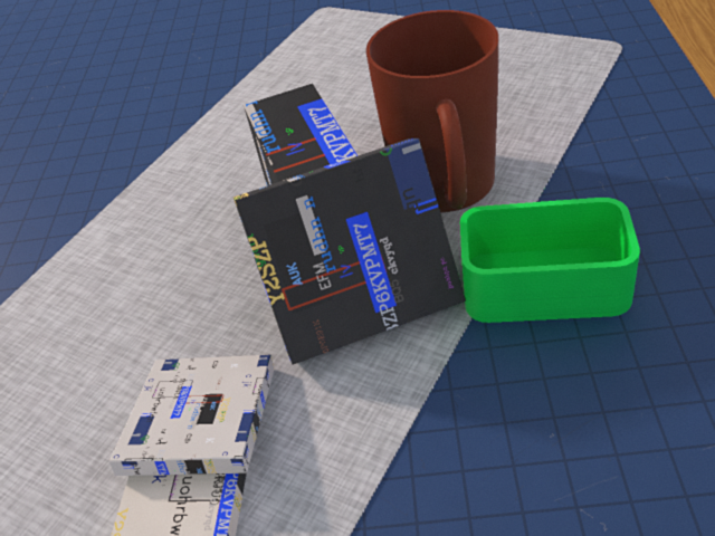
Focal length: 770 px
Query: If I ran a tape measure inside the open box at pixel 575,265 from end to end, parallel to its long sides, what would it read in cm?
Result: about 8.0 centimetres
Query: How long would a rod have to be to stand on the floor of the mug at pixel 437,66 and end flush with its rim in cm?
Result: about 9.6 centimetres
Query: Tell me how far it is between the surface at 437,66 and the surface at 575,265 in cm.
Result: about 17.0 centimetres
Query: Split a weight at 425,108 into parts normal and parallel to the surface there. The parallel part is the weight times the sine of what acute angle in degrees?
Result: about 88 degrees
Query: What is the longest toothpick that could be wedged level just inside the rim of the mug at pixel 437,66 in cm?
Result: about 7.0 centimetres
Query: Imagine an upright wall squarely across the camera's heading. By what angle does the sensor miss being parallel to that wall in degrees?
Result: about 44 degrees
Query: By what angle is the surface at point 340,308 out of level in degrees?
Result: about 58 degrees
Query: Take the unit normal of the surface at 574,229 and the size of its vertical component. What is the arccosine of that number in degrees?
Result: about 90 degrees
